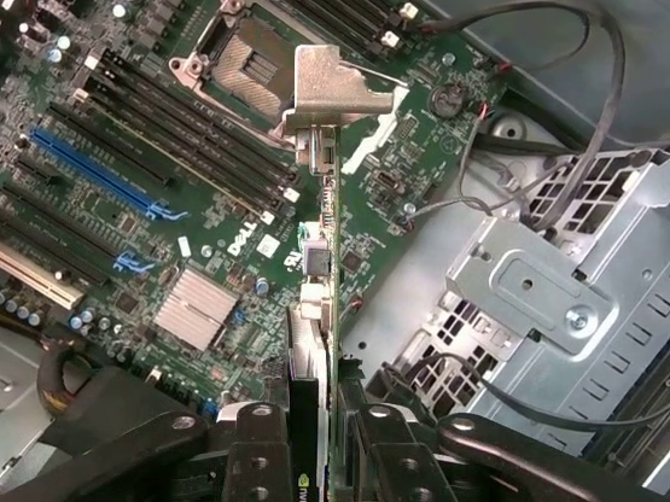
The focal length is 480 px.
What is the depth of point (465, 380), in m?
0.281
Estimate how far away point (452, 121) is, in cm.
31.9
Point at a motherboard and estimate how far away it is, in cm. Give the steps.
Pixel: (130, 203)
Opposite edges: (17, 40), (395, 260)
Size in pixels = √((395 - 17)² + (260 - 40)²) = 437 px
Real size ≈ 29.0 cm
Distance = focal length · real size / size in pixels = 480 · 29.0 / 437 = 31.9 cm
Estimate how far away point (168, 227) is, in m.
0.323
